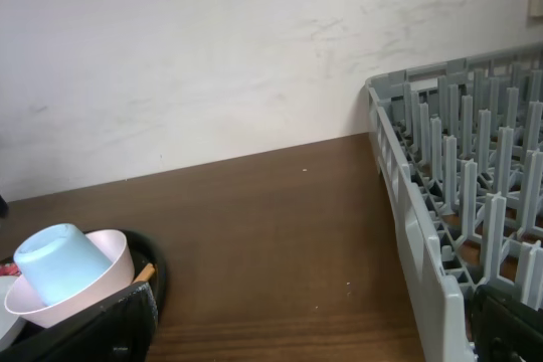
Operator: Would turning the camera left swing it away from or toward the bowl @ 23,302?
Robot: toward
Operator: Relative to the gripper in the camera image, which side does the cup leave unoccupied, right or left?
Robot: right
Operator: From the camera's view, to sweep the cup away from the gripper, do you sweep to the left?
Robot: yes
